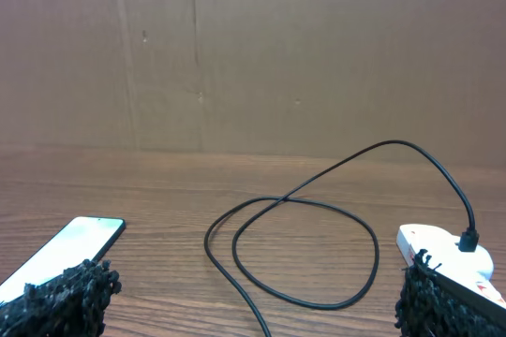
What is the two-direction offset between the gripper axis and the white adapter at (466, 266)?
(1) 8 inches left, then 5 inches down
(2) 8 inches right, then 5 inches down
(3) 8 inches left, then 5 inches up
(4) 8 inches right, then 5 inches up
2

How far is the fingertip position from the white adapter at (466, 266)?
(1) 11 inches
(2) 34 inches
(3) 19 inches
1

